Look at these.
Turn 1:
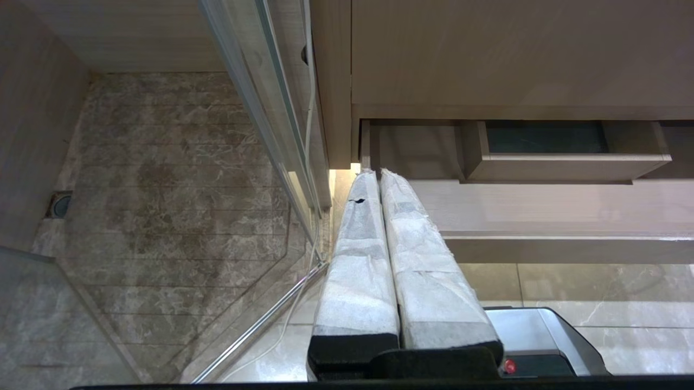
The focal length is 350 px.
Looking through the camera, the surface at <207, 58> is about 124 centimetres away.
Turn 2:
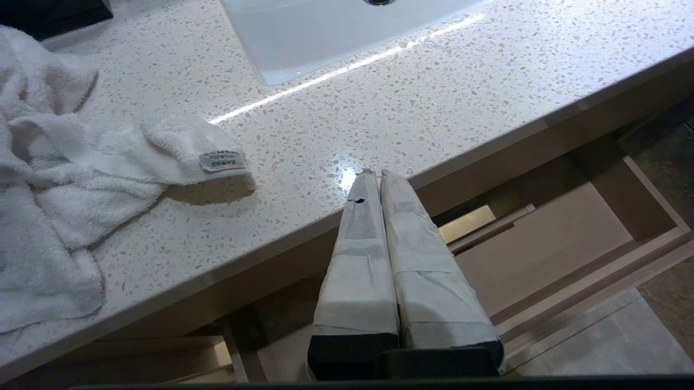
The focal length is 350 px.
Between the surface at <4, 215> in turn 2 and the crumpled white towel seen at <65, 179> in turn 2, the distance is 4 centimetres.
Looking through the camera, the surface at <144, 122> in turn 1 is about 123 centimetres away.
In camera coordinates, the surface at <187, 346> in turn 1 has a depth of 97 centimetres.
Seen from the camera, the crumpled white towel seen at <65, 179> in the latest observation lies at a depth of 25 centimetres.
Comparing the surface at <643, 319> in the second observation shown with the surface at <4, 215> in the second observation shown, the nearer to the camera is the surface at <4, 215> in the second observation shown.
